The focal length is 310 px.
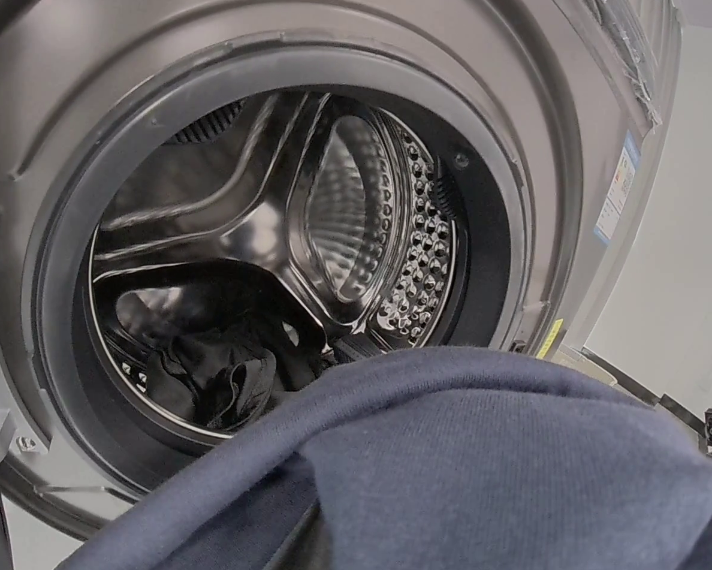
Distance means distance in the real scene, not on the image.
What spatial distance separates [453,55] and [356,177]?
1.078 feet

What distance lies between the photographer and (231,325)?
41.1 cm

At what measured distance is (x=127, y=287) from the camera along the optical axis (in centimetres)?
35.3

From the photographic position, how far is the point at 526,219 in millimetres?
207

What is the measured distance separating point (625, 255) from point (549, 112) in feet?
7.87

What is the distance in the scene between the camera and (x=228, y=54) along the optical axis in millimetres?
94

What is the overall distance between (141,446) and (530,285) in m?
0.32

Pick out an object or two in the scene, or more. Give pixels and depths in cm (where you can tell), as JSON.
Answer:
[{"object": "steel drum", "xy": [347, 218], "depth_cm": 47.3}, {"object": "navy garment", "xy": [512, 519]}]

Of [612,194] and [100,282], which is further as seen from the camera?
[100,282]

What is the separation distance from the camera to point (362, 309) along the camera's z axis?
20.70 inches

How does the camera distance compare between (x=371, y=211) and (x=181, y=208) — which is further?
(x=371, y=211)

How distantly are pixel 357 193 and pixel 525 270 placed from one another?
30.1 centimetres

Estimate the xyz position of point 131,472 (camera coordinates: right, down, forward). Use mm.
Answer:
(-133, 106, 136)

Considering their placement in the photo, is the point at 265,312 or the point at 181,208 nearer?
the point at 181,208

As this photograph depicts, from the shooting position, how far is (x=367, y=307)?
52.7 centimetres

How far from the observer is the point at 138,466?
0.462ft

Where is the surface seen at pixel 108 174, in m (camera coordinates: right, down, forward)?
(-0.086, -0.042, 0.090)

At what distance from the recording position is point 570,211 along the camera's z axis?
226 millimetres
